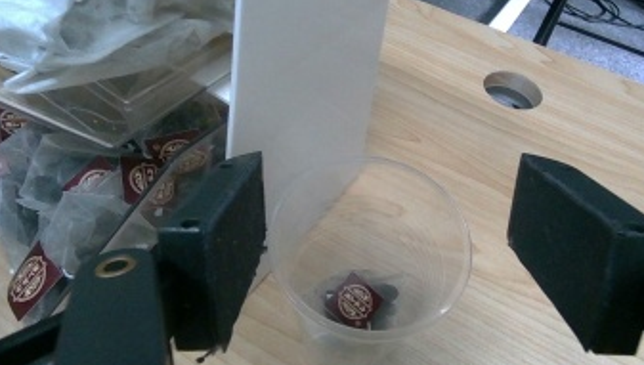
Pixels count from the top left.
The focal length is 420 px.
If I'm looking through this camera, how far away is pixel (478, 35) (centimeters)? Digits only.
38.4
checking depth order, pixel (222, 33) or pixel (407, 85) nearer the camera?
pixel (222, 33)
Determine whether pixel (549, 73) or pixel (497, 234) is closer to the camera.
pixel (497, 234)
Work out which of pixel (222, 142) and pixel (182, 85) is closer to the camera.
pixel (182, 85)
